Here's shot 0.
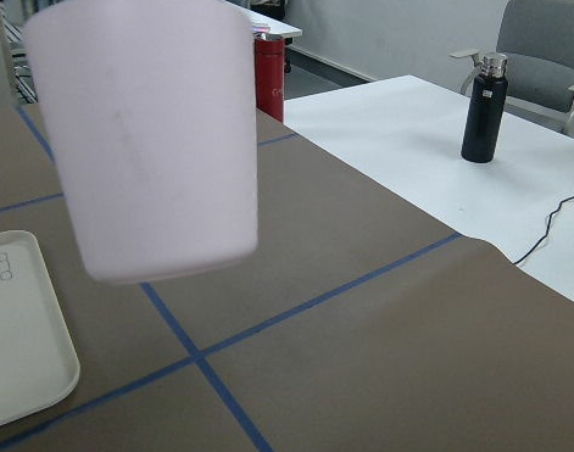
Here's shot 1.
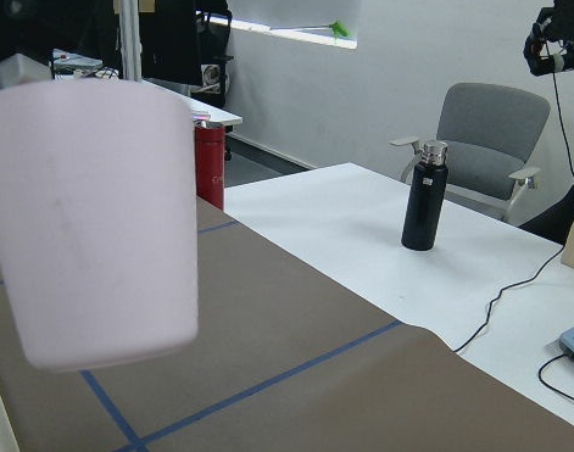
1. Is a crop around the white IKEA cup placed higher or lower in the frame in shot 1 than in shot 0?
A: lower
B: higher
A
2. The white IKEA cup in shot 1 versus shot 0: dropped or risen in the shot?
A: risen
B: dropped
B
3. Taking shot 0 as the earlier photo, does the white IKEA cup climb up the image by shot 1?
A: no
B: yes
A
